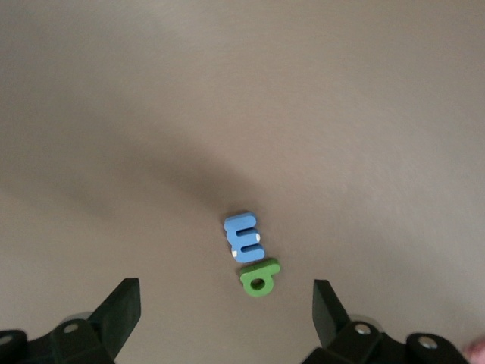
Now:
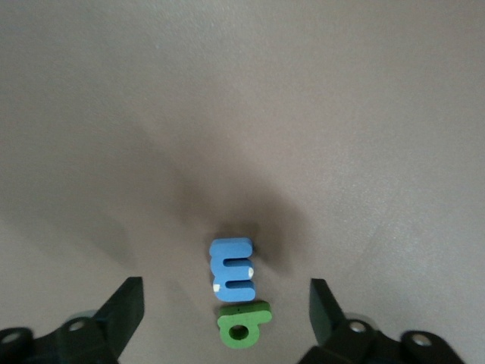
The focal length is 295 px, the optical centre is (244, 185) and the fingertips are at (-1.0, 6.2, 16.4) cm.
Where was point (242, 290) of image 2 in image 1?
[254, 252]
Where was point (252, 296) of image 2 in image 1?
[263, 255]
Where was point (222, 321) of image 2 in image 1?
[244, 278]
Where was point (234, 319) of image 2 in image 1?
[252, 275]
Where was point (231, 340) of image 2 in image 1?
[253, 291]
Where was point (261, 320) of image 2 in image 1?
[272, 272]
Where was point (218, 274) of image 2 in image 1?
[234, 243]
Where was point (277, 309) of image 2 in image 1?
[284, 262]
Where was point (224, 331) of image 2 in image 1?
[247, 285]
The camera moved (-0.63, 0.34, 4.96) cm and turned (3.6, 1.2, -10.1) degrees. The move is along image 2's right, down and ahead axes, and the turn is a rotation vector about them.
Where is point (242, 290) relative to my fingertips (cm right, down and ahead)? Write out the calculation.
In image 1: (254, 252)
Lens distortion: small, but the point shifts too little to triangulate reliably
Depth by eye ≈ 16.9 cm
Right of the camera = (x − centre x) × depth / focal length = (242 − 244) × 16.9 / 295 = -0.1 cm
Down from the camera = (y − centre y) × depth / focal length = (290 − 185) × 16.9 / 295 = 6.0 cm
From the fingertips = (right, down, depth) − fingertips = (-0.1, 6.0, 16.9) − (-1.0, 6.2, 16.4) = (0.9, -0.2, 0.5) cm
Between the fingers? yes
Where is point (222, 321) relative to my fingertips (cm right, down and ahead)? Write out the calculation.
In image 1: (244, 278)
Lens distortion: small, but the point shifts too little to triangulate reliably
Depth by eye ≈ 17.4 cm
Right of the camera = (x − centre x) × depth / focal length = (222 − 244) × 17.4 / 295 = -1.3 cm
Down from the camera = (y − centre y) × depth / focal length = (321 − 185) × 17.4 / 295 = 8.0 cm
From the fingertips = (right, down, depth) − fingertips = (-1.3, 8.0, 17.4) − (-1.0, 6.2, 16.4) = (-0.3, 1.8, 1.0) cm
Between the fingers? no
